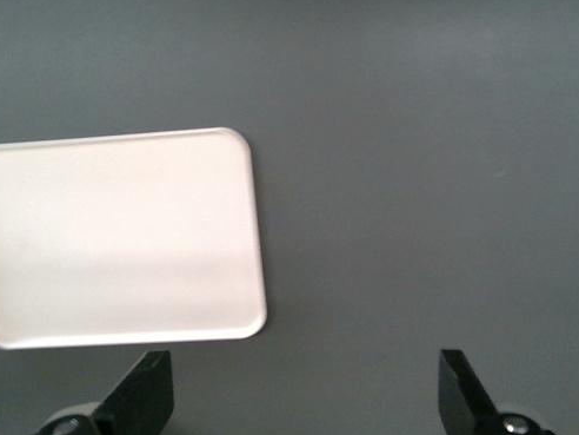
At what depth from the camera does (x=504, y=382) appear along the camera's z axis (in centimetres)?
58.3

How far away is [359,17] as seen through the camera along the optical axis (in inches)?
20.27

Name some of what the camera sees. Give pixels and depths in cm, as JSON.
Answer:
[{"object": "tray", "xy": [112, 238], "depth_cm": 60.0}]

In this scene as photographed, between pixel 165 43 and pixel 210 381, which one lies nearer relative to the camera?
pixel 165 43

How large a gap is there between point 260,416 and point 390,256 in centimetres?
28.3

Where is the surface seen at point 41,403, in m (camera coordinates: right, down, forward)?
(-0.339, 0.255, 0.659)

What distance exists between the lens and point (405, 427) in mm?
610

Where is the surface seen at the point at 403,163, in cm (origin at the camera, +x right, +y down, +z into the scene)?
(13.9, -6.6, 54.2)

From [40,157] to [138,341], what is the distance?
266 millimetres

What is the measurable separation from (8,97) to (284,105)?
33.9 centimetres

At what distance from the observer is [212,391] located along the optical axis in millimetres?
629

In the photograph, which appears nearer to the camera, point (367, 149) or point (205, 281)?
point (367, 149)

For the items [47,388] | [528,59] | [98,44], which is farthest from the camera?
[47,388]

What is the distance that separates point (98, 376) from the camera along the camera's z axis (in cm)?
64.2

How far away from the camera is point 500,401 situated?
58.8 cm

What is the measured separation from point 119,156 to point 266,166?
0.601ft

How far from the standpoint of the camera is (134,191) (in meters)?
0.584

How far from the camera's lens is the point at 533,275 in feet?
1.808
